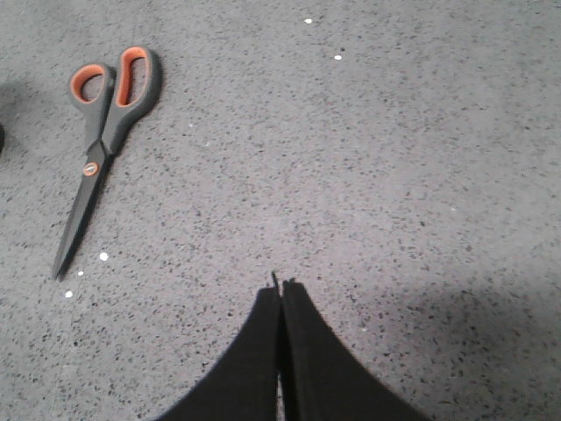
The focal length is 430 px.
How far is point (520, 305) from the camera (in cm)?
21.8
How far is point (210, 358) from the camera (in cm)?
23.8
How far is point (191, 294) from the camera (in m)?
0.258
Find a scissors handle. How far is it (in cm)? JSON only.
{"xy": [125, 113], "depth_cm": 32.4}
